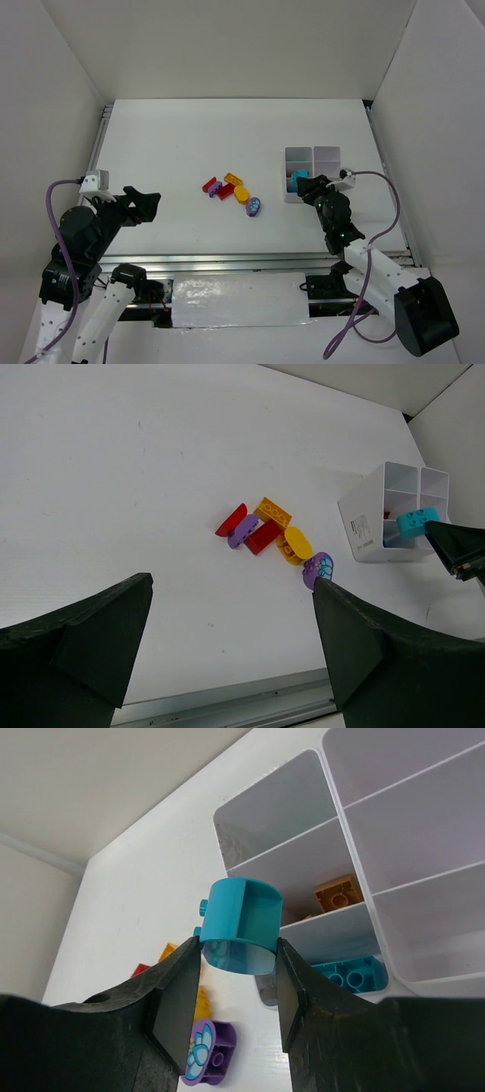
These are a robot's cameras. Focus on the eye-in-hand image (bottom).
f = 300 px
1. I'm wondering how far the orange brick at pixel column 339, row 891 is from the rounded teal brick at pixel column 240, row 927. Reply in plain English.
Around 0.128 metres.
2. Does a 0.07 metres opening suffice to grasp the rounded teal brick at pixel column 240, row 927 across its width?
Yes
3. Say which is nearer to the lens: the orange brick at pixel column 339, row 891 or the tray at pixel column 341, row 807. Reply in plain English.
The tray is nearer the lens.
